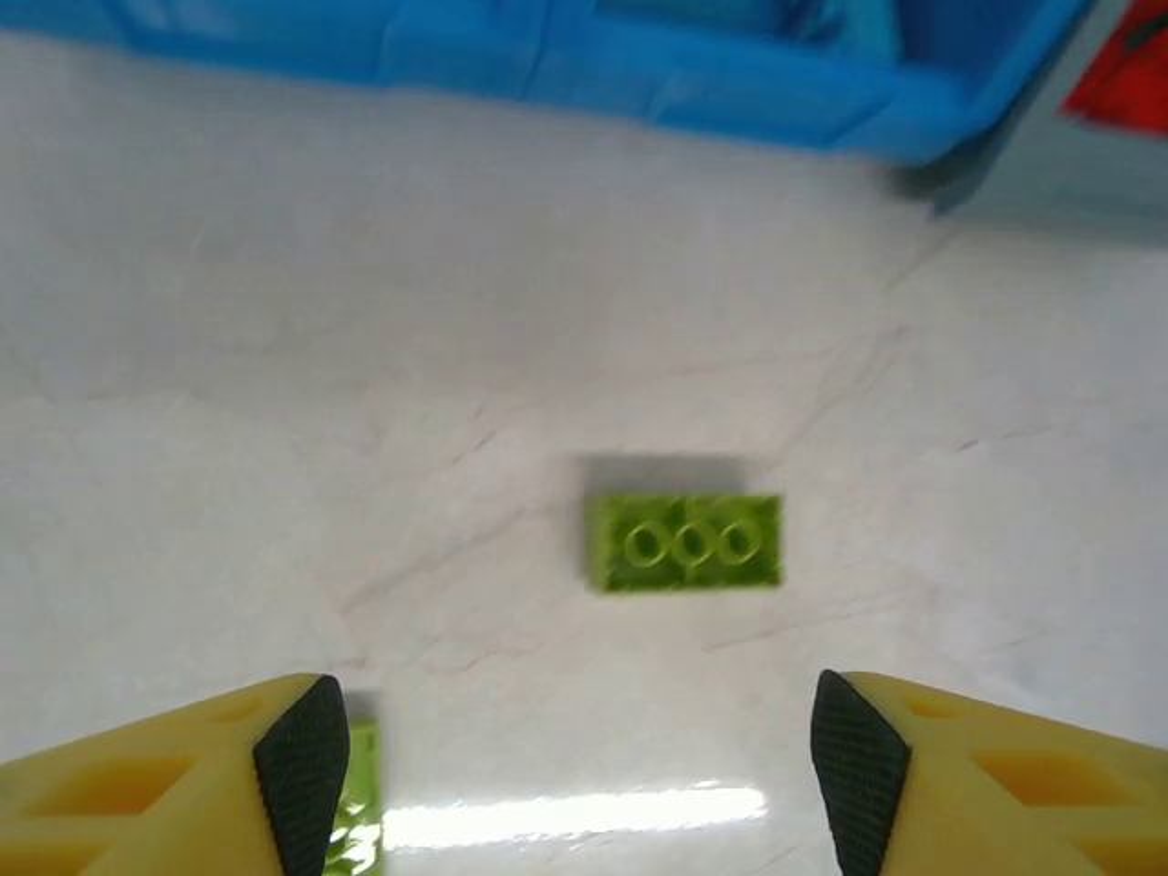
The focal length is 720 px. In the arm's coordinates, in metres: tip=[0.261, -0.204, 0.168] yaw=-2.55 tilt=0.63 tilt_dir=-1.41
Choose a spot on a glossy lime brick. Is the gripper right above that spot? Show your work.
Glossy lime brick: at (654, 542)
Where the gripper would land: (442, 598)
Error right in the image ≈ 0.065 m
Error up in the image ≈ 0.018 m
Image right, in the arm's axes = (cos(yaw), sin(yaw)) = (cos(-2.55), sin(-2.55)) = (-0.830, -0.558)
Image up, in the arm's axes = (-sin(yaw), cos(yaw)) = (0.558, -0.830)
Move = error right · image right + error up · image up = 0.065 · (-0.830, -0.558) + 0.018 · (0.558, -0.830) = (-0.044, -0.051) m
Target = tip + move = (0.261, -0.204) + (-0.044, -0.051) = (0.217, -0.255) m
Length of the move = √((-0.044)² + (-0.051)²) = 0.067 m
Lined up (within 0.02 m)? 0.067 ≥ 0.02, so no
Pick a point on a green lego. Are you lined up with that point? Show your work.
Green lego: at (354, 849)
Where the gripper would land: (442, 598)
Error right in the image ≈ -0.026 m
Error up in the image ≈ -0.074 m
Image right, in the arm's axes = (cos(yaw), sin(yaw)) = (cos(-2.55), sin(-2.55)) = (-0.830, -0.558)
Image up, in the arm's axes = (-sin(yaw), cos(yaw)) = (0.558, -0.830)
Move = error right · image right + error up · image up = -0.026 · (-0.830, -0.558) + (-0.074) · (0.558, -0.830) = (-0.020, 0.076) m
Target = tip + move = (0.261, -0.204) + (-0.020, 0.076) = (0.241, -0.128) m
Length of the move = √((-0.020)² + 0.076²) = 0.079 m
Lined up (within 0.02 m)? 0.079 ≥ 0.02, so no
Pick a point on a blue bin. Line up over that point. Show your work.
Blue bin: at (670, 64)
Where the gripper would land: (442, 598)
Error right in the image ≈ 0.055 m
Error up in the image ≈ 0.155 m
Image right, in the arm's axes = (cos(yaw), sin(yaw)) = (cos(-2.55), sin(-2.55)) = (-0.830, -0.558)
Image up, in the arm's axes = (-sin(yaw), cos(yaw)) = (0.558, -0.830)
Move = error right · image right + error up · image up = 0.055 · (-0.830, -0.558) + 0.155 · (0.558, -0.830) = (0.041, -0.159) m
Target = tip + move = (0.261, -0.204) + (0.041, -0.159) = (0.302, -0.363) m
Length of the move = √(0.041² + (-0.159)²) = 0.164 m
Already lined up (within 0.02 m)? 0.164 ≥ 0.02, so no
